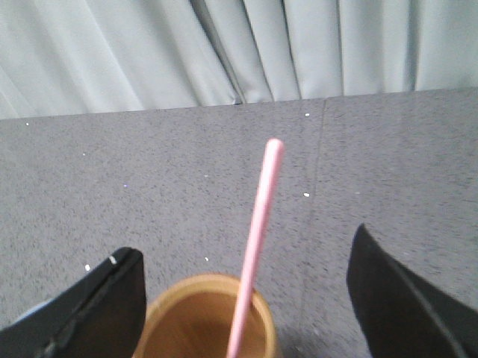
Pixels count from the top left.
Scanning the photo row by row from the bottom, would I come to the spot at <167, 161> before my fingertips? no
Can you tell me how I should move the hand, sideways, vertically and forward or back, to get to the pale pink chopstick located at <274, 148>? right 1.6 cm, up 1.5 cm and forward 8.3 cm
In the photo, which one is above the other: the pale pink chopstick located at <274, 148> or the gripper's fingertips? the pale pink chopstick located at <274, 148>
